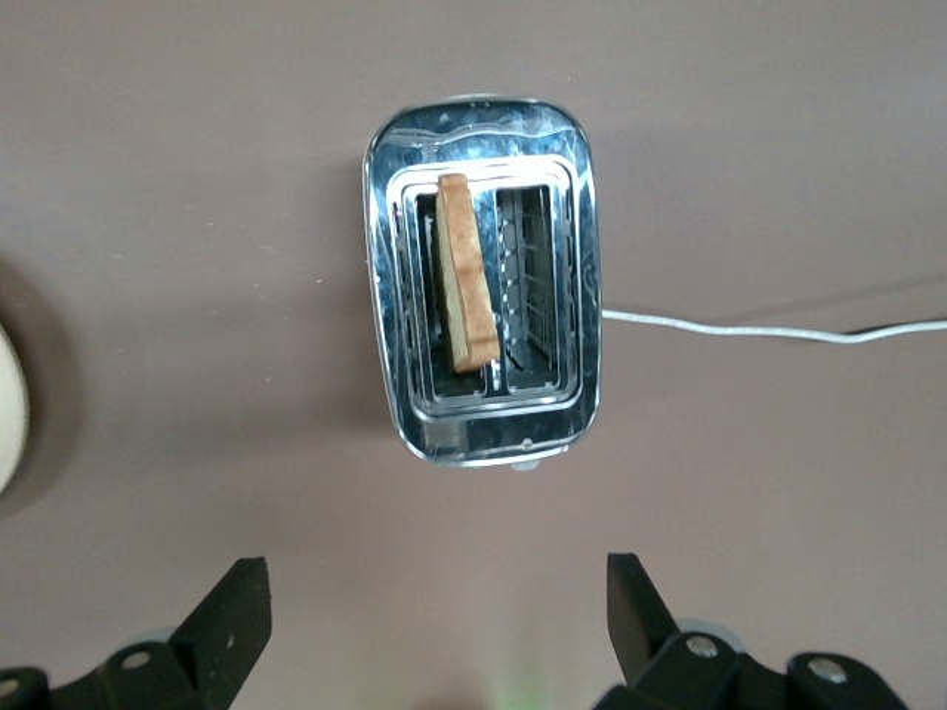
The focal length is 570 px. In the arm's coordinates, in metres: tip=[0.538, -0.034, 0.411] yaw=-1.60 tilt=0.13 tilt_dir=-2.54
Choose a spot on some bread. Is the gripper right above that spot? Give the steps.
Bread: pixel (471, 329)
Spot straight below the gripper: (431, 367)
Error right in the image: about 0.023 m
Error up in the image: about 0.038 m
Image right, in the arm's axes = (cos(yaw), sin(yaw)) = (cos(-1.60), sin(-1.60)) = (-0.029, -1.000)
Image up, in the arm's axes = (-sin(yaw), cos(yaw)) = (1.000, -0.029)
Move = error right * image right + error up * image up = 0.023 * (-0.029, -1.000) + 0.038 * (1.000, -0.029) = (0.037, -0.024) m
Goal = tip + move = (0.538, -0.034) + (0.037, -0.024) = (0.575, -0.058) m
Length of the move = sqrt(0.037^2 + (-0.024)^2) = 0.044 m
Lined up (within 0.02 m)? 0.044 >= 0.02, so no
